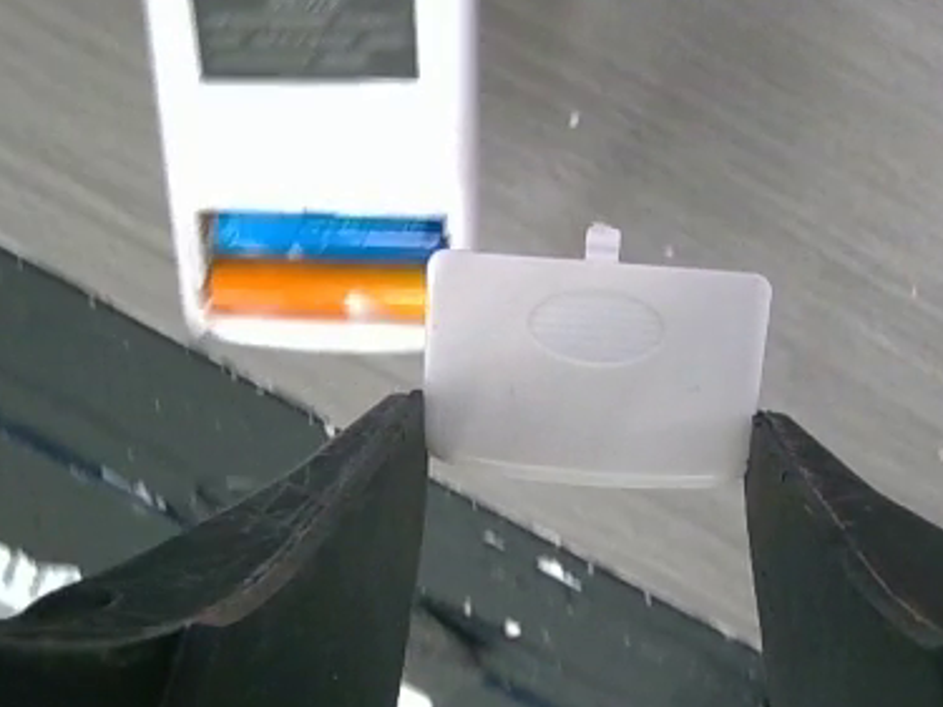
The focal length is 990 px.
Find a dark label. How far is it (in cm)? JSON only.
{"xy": [262, 28], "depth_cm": 15.8}
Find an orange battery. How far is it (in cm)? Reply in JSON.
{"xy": [245, 290], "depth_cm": 17.8}
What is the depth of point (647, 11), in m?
0.285
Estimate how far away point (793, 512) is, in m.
0.104
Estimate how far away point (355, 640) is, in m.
0.098
